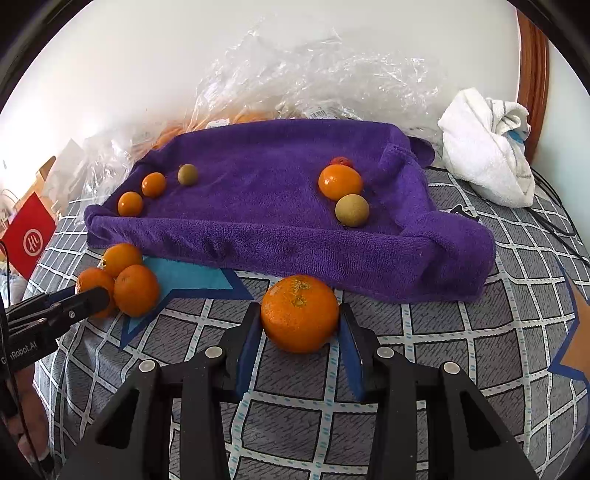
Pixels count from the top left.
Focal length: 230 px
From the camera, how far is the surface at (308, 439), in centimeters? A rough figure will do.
8cm.

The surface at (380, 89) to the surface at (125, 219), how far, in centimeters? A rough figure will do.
The distance is about 38cm.

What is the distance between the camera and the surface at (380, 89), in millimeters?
273mm.

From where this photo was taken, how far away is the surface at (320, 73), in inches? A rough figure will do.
About 11in.

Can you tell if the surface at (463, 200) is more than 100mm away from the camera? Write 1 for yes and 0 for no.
1

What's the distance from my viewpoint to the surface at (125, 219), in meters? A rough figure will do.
Depth: 0.16m.

